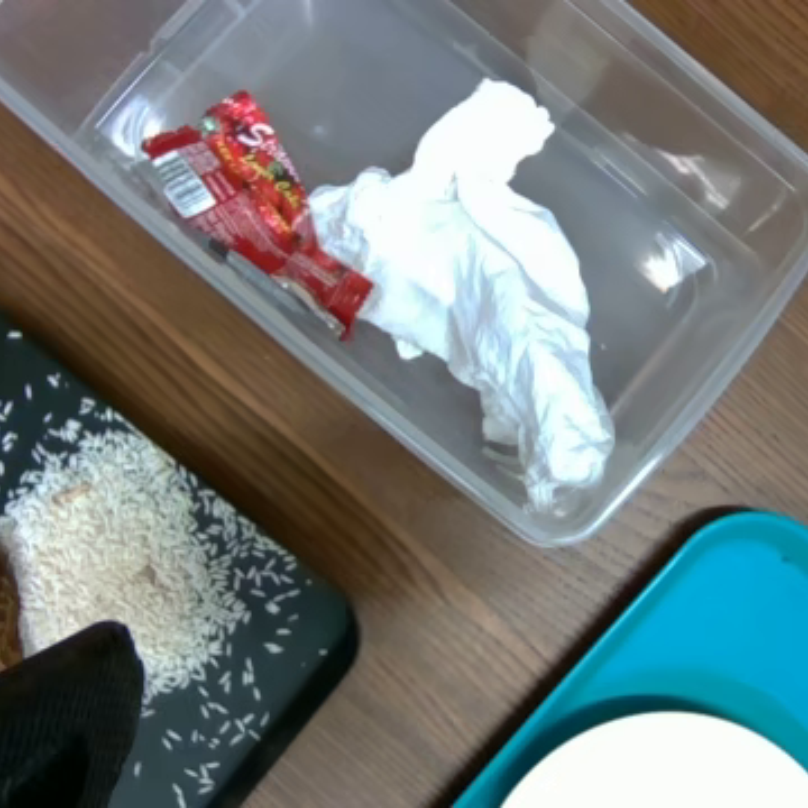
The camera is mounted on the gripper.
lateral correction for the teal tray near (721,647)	right
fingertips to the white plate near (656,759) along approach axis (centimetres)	17
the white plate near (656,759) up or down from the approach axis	down
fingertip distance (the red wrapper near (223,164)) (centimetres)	32
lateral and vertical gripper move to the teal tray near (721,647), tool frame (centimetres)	12 right, 20 down
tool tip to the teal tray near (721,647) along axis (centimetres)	21
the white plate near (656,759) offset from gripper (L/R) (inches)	3 right
